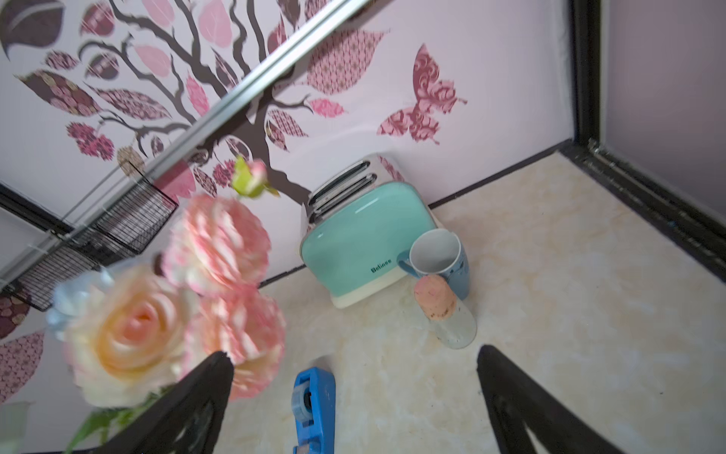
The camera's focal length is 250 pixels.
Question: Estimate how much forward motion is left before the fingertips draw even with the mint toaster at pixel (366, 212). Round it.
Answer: 0.34 metres.

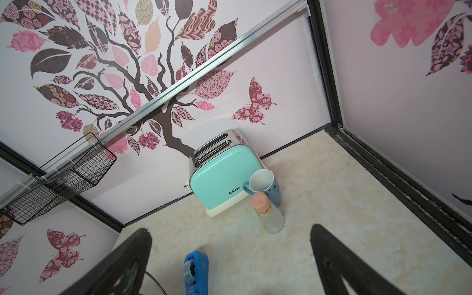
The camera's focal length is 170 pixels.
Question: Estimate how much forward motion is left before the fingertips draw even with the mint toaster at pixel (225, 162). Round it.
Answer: 0.39 metres.

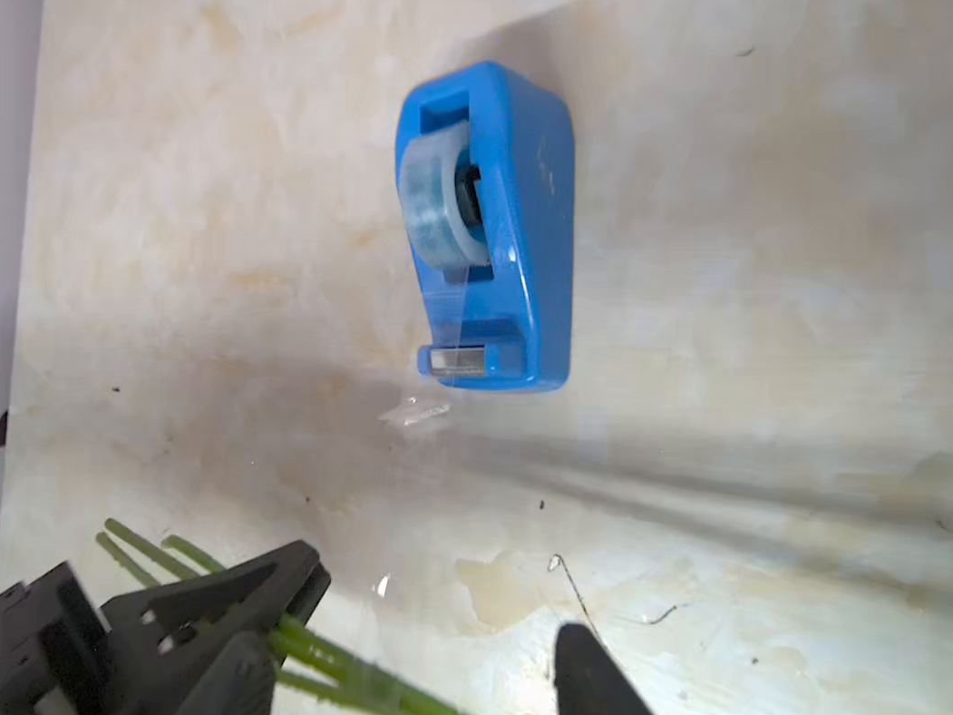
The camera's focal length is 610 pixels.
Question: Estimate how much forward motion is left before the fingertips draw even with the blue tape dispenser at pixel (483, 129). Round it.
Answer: 0.16 metres.

